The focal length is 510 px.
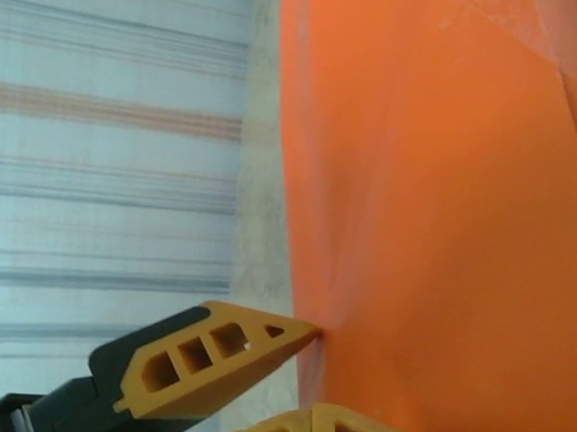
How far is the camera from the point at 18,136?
652 millimetres

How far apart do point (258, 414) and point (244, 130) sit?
35.6cm

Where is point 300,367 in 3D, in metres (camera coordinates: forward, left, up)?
(0.184, -0.005, -0.056)

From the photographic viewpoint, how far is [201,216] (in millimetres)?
721

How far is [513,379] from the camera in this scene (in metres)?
0.080

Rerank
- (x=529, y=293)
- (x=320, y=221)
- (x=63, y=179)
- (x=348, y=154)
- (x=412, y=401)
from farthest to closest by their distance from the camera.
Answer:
(x=63, y=179)
(x=320, y=221)
(x=348, y=154)
(x=412, y=401)
(x=529, y=293)

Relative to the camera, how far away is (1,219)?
65.2 cm

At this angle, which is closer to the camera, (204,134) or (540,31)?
(540,31)

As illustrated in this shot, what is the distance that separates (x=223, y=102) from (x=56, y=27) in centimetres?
22.3

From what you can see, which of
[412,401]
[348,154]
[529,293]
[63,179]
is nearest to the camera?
[529,293]

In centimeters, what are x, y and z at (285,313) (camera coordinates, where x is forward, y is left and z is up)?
(44.6, 0.3, -8.6)

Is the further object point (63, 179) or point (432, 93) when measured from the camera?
point (63, 179)

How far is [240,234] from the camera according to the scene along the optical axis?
65.4 centimetres

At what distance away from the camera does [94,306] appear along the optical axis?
0.690 meters

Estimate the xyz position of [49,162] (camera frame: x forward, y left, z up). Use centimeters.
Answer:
(66.5, 30.4, 6.7)

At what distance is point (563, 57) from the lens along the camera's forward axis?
0.077 meters

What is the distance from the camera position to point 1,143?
0.647 metres

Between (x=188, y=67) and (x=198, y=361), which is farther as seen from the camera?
(x=188, y=67)

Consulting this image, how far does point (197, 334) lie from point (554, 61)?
0.409ft

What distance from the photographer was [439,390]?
0.325 feet

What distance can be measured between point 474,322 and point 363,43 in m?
0.087

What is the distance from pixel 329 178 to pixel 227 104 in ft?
1.899

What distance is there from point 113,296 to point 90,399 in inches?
22.76
